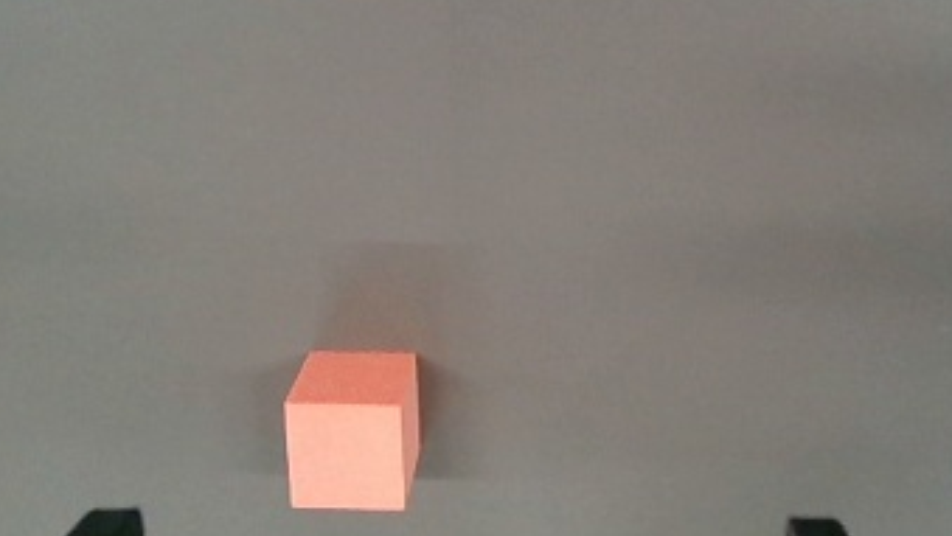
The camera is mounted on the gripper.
1 inch wide hole, the orange block pass or not -> No
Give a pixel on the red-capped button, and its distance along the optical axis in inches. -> Not in view
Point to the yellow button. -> Not in view
